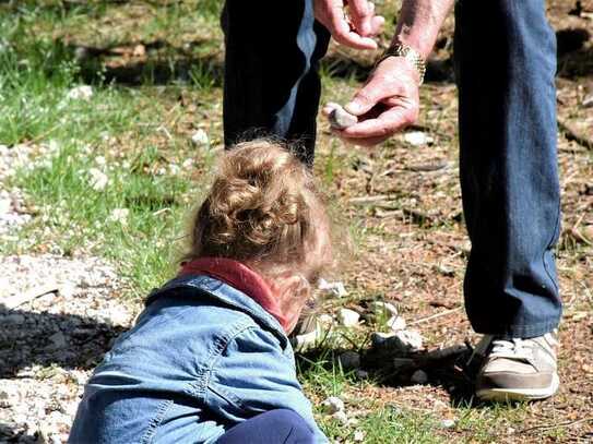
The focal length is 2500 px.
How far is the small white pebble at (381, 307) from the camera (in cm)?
754.2
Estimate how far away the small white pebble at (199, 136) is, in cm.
1002.5
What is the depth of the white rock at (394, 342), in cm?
718.8
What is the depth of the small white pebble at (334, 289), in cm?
778.5
